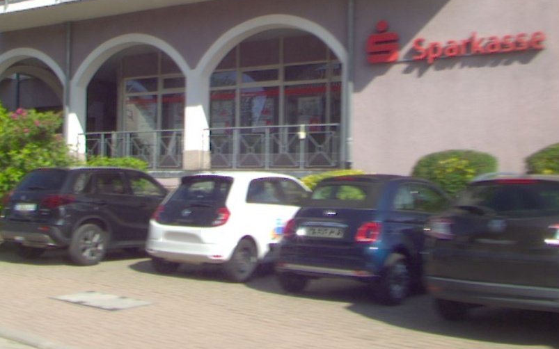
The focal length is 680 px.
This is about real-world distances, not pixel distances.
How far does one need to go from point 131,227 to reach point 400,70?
6.15m

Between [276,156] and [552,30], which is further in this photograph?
[276,156]

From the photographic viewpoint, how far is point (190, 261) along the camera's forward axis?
31.6ft

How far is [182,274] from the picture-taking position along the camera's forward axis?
10.3 m

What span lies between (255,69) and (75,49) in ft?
15.8

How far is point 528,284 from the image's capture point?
19.1 feet

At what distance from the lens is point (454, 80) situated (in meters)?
13.3

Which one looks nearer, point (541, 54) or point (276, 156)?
point (541, 54)

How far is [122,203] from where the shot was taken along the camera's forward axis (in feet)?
38.0

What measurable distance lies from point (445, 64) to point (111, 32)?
8632 mm

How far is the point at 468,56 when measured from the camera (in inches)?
518

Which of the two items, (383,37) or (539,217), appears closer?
(539,217)

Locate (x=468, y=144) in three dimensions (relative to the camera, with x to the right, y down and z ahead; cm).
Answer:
(356, -55, 1317)

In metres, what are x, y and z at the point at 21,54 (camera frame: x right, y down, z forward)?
(-7.31, -3.27, 18.87)

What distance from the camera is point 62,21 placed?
17983mm

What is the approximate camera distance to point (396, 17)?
1391 cm

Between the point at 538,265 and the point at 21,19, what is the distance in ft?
51.5

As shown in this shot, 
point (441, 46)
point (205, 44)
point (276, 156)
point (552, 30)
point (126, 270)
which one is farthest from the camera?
point (276, 156)

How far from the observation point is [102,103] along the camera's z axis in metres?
25.3

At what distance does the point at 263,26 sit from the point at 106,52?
183 inches

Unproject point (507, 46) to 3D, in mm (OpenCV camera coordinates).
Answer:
(4177, -2266, 12900)

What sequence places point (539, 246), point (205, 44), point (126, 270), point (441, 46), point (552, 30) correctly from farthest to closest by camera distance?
point (205, 44) → point (441, 46) → point (552, 30) → point (126, 270) → point (539, 246)

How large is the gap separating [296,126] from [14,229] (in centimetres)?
643
